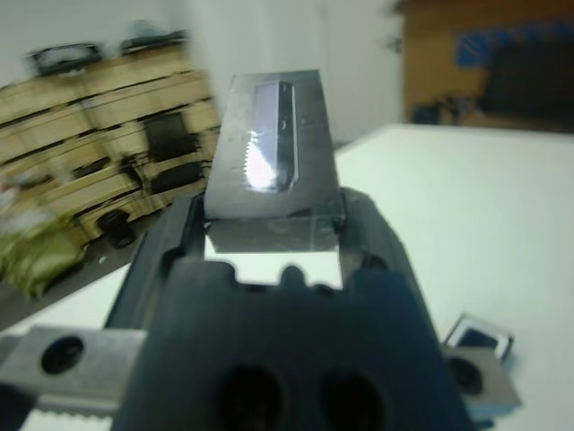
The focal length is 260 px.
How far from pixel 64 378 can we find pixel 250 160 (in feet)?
0.291

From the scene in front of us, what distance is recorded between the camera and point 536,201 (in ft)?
1.436

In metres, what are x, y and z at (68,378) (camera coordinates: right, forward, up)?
(-0.036, 0.046, -0.029)

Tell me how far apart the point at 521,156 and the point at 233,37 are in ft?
8.421

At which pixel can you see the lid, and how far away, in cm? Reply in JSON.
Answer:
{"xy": [269, 147], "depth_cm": 11.6}

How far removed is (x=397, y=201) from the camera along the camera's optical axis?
54.4 centimetres

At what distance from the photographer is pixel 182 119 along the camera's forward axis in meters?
2.407

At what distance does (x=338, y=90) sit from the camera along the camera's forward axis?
3004 millimetres

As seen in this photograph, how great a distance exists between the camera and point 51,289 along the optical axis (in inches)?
78.07

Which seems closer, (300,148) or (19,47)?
(300,148)

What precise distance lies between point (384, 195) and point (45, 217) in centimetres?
237.9

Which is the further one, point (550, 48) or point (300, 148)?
point (550, 48)

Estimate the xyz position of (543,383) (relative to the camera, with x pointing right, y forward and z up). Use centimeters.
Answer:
(25.0, 22.9, -15.4)

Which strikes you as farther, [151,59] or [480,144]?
[151,59]

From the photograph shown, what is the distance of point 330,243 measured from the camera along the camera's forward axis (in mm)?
106

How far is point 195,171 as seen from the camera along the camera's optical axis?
91.15 inches

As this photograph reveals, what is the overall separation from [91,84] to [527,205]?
10.162ft

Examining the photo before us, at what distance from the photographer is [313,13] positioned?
2.698 m
